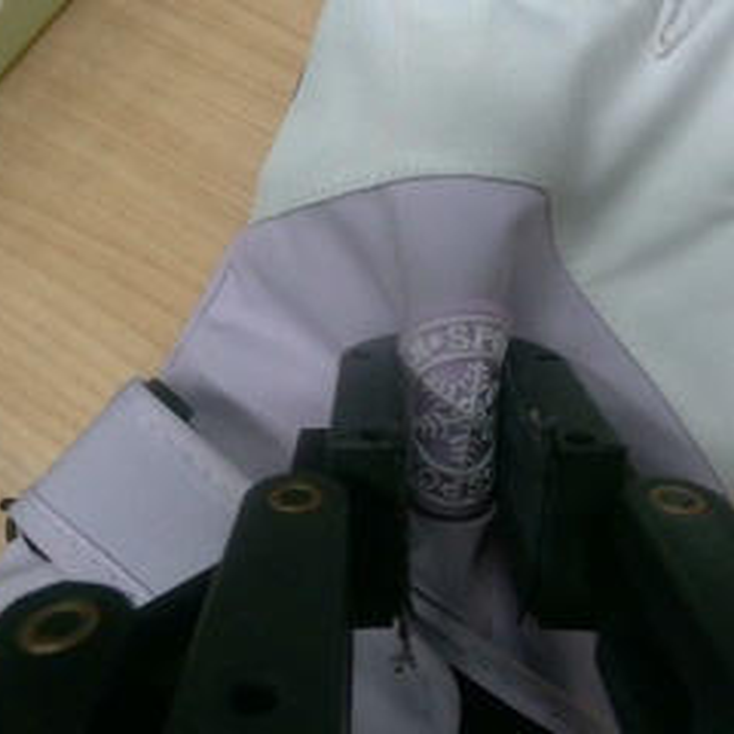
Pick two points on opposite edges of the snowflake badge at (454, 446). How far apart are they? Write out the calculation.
Real span ~ 2.8 cm
Edges: (454, 319), (454, 518)
Span in the image = 518 - 319 = 199 px
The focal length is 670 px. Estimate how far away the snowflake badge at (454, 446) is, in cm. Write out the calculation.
Depth = focal length * real span / span in the image = 670 * 2.8 / 199 = 9.4 cm
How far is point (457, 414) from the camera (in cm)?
9.2
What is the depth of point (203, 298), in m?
0.176
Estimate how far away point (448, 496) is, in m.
0.095
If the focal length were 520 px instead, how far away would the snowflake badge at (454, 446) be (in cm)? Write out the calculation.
Depth = focal length * real span / span in the image = 520 * 2.8 / 199 = 7.3 cm
